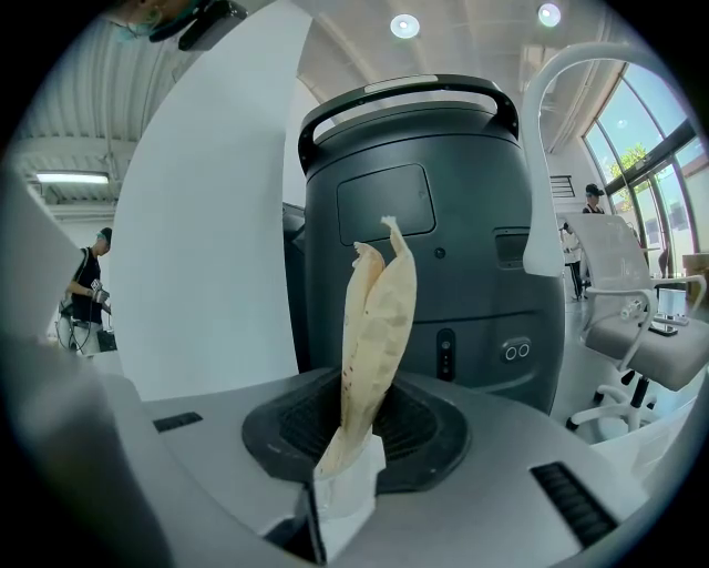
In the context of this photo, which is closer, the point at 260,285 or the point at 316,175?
the point at 260,285

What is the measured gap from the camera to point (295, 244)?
624 mm

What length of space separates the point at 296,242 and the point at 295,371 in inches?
19.51

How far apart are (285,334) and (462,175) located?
1.283 feet

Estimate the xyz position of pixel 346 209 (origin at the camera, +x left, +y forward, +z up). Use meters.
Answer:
(0.019, 0.276, 0.132)

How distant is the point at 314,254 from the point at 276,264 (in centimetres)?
7.3

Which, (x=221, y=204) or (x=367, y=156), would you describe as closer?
(x=221, y=204)

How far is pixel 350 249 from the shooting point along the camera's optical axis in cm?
27.2

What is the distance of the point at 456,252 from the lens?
0.220 metres

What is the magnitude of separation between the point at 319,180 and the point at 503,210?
13.28 inches

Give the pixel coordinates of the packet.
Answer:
(376,323)

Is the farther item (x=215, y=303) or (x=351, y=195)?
(x=351, y=195)

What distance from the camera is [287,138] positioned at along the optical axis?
0.962 feet

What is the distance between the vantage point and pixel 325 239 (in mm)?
293

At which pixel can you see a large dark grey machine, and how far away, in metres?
(442,223), 0.225 metres

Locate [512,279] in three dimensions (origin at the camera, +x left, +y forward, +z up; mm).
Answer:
(-232, 197, 9)

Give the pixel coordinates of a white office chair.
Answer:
(619, 279)

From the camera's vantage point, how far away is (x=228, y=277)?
0.632 feet

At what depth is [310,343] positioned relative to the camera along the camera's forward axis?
0.317 metres

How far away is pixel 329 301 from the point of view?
29.0cm
